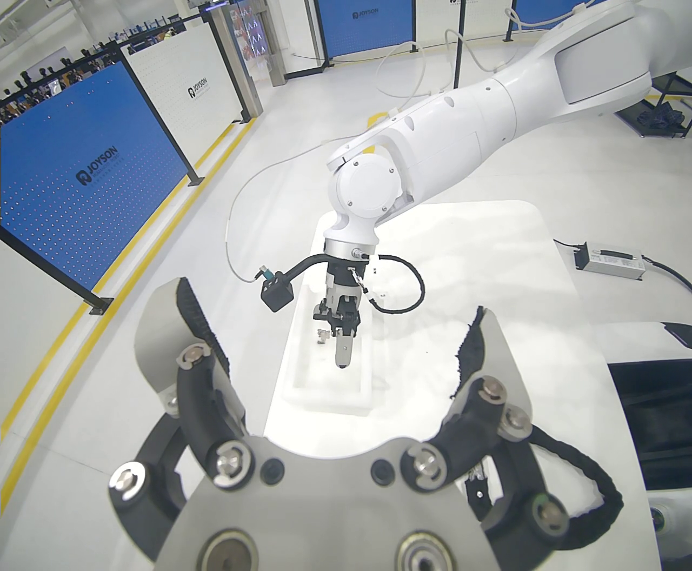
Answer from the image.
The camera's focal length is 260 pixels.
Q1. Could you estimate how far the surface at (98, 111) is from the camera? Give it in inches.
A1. Approximately 64.4 in.

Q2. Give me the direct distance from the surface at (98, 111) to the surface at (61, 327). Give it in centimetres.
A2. Straight line: 151.0 cm.

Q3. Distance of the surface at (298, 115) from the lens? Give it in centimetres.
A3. Somewhere near 313.8 cm.

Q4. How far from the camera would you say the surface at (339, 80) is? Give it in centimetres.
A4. Roughly 367.8 cm.

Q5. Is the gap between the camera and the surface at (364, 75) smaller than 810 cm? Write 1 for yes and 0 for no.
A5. 1

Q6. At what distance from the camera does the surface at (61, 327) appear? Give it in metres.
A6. The camera is 1.655 m from the surface at (61, 327).

